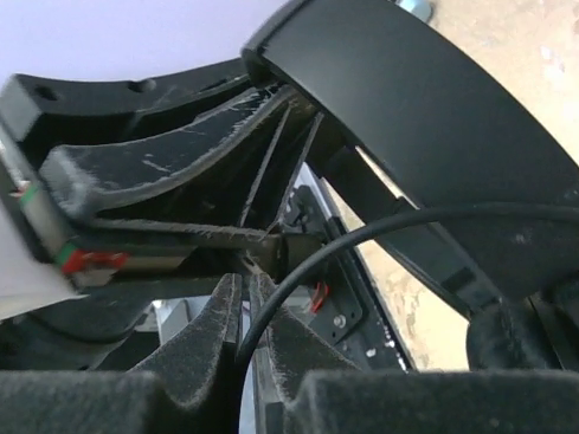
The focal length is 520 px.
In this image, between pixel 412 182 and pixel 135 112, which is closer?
pixel 412 182

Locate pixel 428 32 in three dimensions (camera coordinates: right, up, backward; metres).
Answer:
(0.025, 0.034, -0.097)

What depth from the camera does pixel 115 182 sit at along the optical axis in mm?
134

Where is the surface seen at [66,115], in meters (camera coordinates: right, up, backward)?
(-0.065, 0.030, -0.145)

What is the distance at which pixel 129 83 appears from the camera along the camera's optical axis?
17.2 cm

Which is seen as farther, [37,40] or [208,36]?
[208,36]

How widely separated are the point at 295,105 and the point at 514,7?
337 mm

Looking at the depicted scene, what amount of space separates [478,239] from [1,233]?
114 mm

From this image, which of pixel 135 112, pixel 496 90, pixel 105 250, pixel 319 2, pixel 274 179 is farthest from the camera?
pixel 274 179

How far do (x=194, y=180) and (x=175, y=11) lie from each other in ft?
1.795

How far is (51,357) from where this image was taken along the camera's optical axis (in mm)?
178

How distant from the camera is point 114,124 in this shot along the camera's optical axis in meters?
0.158

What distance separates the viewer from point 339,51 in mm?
102

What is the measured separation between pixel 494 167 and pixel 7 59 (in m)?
0.677

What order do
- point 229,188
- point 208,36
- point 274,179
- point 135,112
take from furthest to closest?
point 208,36 → point 274,179 → point 229,188 → point 135,112

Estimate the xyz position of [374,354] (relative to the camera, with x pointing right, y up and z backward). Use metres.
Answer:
(0.088, -0.144, -0.542)

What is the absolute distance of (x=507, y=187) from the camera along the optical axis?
91mm

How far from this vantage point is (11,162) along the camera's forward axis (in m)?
0.141

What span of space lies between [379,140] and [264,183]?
11.1cm

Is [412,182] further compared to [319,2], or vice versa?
[319,2]

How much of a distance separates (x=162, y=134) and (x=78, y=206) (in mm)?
50

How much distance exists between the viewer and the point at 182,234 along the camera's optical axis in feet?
0.534

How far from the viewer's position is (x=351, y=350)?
571 millimetres
